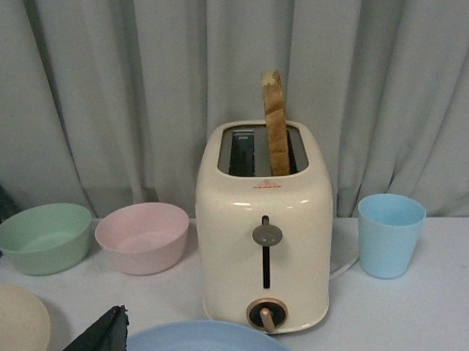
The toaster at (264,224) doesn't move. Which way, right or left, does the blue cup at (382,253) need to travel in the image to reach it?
left

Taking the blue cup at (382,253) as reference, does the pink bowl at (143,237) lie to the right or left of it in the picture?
left

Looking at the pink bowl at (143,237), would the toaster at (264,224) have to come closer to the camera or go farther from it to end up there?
farther

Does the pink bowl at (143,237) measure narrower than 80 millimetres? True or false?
false

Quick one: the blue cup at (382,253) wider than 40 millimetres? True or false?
true

